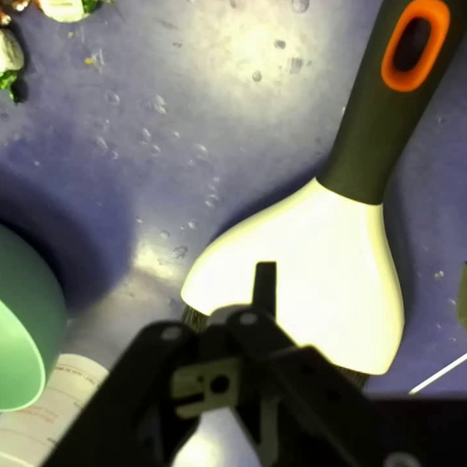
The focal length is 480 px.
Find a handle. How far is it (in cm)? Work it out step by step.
Location: (419, 30)
Endpoints: (355, 79), (426, 105)
Apparent size = √((426 - 355)² + (105 - 79)²) = 76 px
Physical size ≈ 3.4 cm
Depth = focal length · physical size / apparent size = 480 · 3.4 / 76 = 21.5 cm
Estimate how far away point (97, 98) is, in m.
0.27
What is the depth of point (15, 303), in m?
0.29
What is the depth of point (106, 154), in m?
0.29
